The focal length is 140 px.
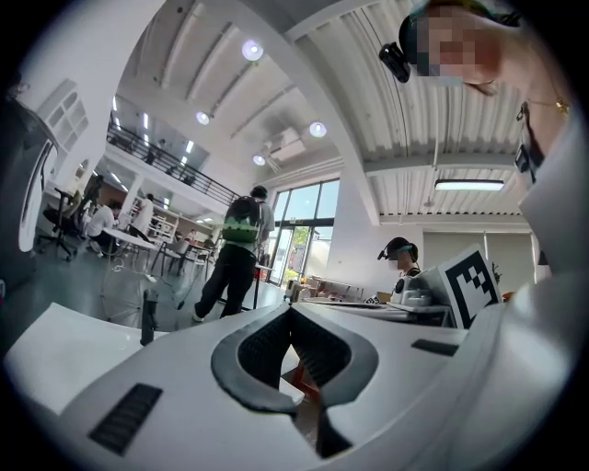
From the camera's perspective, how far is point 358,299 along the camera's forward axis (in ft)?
9.35

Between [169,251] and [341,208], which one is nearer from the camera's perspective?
[169,251]

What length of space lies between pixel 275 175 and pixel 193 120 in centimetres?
471.3

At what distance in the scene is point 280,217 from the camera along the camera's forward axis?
639.2 centimetres

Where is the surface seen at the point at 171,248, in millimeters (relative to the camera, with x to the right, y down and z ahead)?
(-2242, 305, 2114)

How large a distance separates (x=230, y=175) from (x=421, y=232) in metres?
7.92

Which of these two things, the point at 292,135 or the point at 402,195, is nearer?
the point at 402,195

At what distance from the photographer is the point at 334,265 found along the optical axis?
3801mm

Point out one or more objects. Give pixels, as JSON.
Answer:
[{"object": "faucet", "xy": [148, 322]}]

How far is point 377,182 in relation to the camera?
2.31m

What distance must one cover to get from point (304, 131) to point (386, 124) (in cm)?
423.6

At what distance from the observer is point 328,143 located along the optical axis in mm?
4762

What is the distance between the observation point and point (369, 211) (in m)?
2.86

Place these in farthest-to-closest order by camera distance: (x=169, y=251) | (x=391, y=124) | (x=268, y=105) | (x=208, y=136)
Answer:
(x=208, y=136)
(x=268, y=105)
(x=169, y=251)
(x=391, y=124)

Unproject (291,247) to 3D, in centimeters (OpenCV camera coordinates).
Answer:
(-3.5, 60.3, 541.7)

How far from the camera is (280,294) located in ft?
12.89

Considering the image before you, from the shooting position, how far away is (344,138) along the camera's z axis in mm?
1407

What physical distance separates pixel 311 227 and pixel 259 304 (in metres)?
3.38
